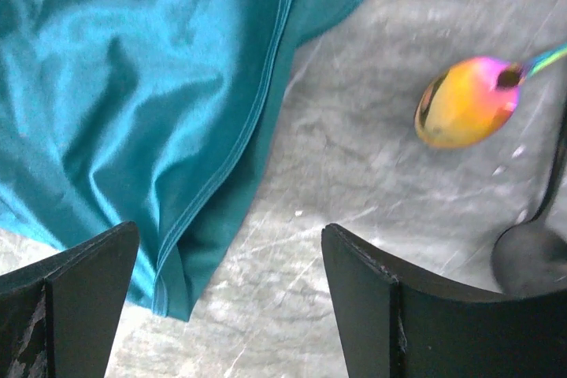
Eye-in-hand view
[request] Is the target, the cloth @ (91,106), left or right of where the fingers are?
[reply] That's left.
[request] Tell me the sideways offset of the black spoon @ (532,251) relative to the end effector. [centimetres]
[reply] About 17 centimetres to the right, I think.
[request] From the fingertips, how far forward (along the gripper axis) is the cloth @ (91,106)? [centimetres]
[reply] Close to 9 centimetres.
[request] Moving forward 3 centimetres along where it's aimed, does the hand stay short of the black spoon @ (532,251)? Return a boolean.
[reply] False
